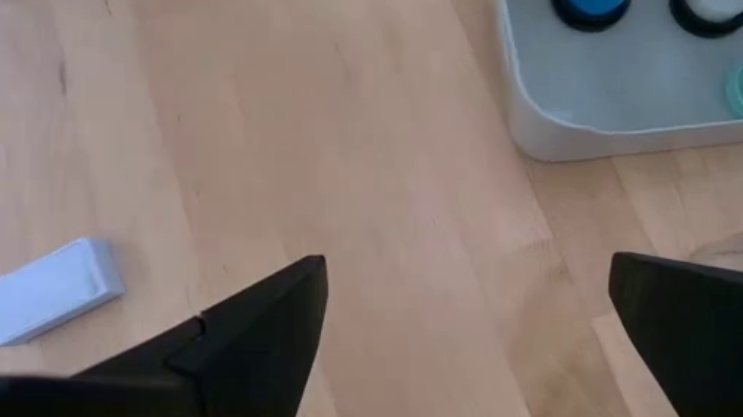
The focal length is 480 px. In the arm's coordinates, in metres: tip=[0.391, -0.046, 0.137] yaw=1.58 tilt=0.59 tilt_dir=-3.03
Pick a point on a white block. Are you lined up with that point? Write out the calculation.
White block: at (32, 299)
Going straight down, the gripper lands at: (468, 295)
Gap right in the image ≈ -0.227 m
Gap up in the image ≈ -0.005 m
Image right, in the arm's axes = (cos(yaw), sin(yaw)) = (cos(1.58), sin(1.58)) = (-0.009, 1.000)
Image up, in the arm's axes = (-sin(yaw), cos(yaw)) = (-1.000, -0.009)
Move = gap right × image right + gap up × image up = -0.227 × (-0.009, 1.000) + (-0.005) × (-1.000, -0.009) = (0.007, -0.227) m
Target = tip + move = (0.391, -0.046) + (0.007, -0.227) = (0.398, -0.273) m
Distance to move = √(0.007² + (-0.227)²) = 0.227 m
Lined up (within 0.02 m)? 0.227 ≥ 0.02, so no
